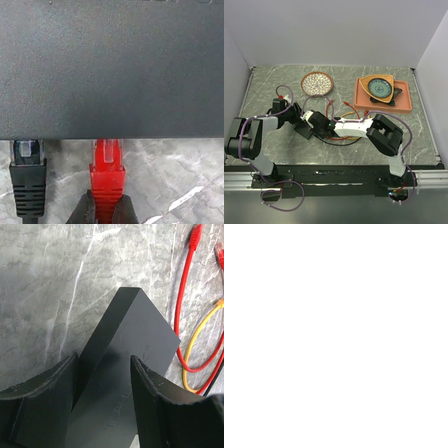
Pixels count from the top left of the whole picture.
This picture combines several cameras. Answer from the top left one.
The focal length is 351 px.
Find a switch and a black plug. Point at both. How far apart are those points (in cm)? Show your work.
Switch: pixel (112, 47), depth ≈ 11.0 cm
Black plug: pixel (27, 175), depth ≈ 13.3 cm
Gap in the image plane ≈ 5.3 cm
Depth gap = 13.3 - 11.0 = 2.3 cm
Total distance = √(gap in the image plane² + depth gap²) = √(5.3² + 2.3²) = 5.8 cm
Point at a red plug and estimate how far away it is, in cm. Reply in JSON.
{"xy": [108, 166], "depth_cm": 13.2}
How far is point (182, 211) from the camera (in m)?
0.16
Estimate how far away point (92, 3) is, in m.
0.11
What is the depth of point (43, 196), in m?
0.14
